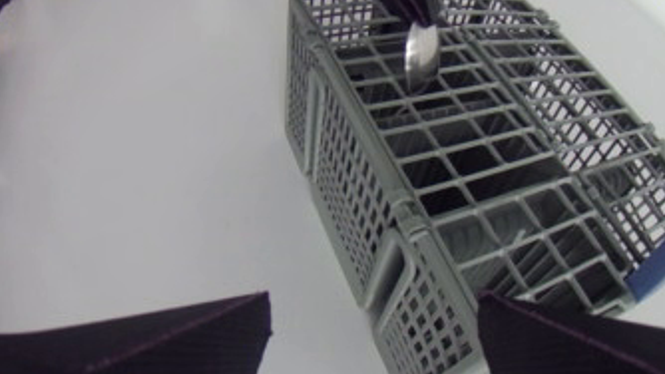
Of the utensil at (419, 50) and point (202, 82), the more remote from the camera is point (202, 82).
The camera sees point (297, 152) at a depth of 30.5 cm.
Point (168, 88) sits 34.4 cm from the camera.
The camera sees point (612, 104) at a depth of 20.4 cm.
The camera sees point (532, 237) at a depth of 14.7 cm.
Of point (245, 197) and point (369, 327), the one farther from the camera is point (245, 197).
